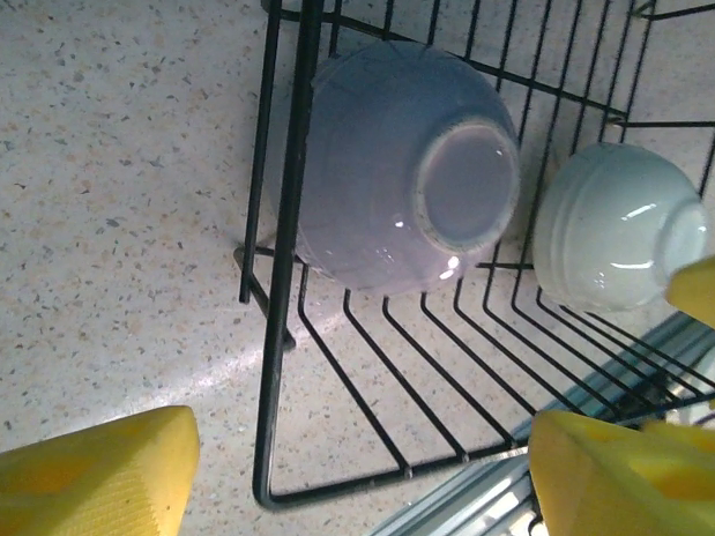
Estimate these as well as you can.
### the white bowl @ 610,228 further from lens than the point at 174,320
Yep.

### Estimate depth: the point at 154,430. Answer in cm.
That's 7.8 cm.

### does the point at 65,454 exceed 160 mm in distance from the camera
Nope.

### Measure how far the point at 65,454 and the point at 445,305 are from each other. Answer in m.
It's about 0.251 m.

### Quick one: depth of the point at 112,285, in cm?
19.7 cm or so.

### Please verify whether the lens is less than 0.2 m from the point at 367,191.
Yep.

